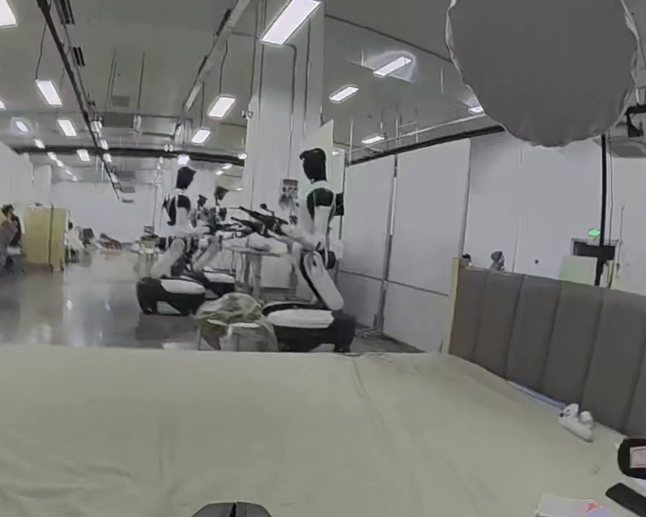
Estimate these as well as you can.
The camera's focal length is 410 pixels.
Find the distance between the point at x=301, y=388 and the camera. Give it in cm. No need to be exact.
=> approximately 97 cm
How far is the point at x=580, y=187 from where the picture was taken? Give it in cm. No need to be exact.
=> approximately 716 cm
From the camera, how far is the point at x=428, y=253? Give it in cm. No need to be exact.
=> approximately 342 cm
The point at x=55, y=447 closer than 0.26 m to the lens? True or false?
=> false
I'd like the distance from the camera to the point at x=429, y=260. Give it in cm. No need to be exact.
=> approximately 341 cm
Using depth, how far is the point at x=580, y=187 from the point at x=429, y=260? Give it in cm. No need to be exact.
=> approximately 584 cm
